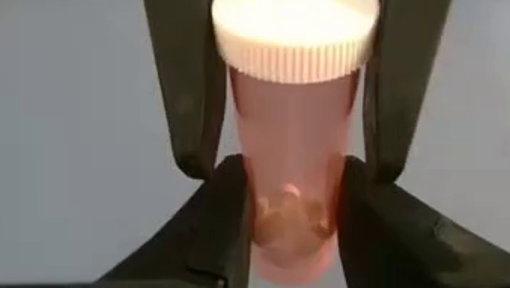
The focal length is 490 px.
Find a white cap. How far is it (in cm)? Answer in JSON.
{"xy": [295, 14], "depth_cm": 7.1}
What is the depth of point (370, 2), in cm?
7.4
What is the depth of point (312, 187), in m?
0.089
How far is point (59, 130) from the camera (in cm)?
28.7
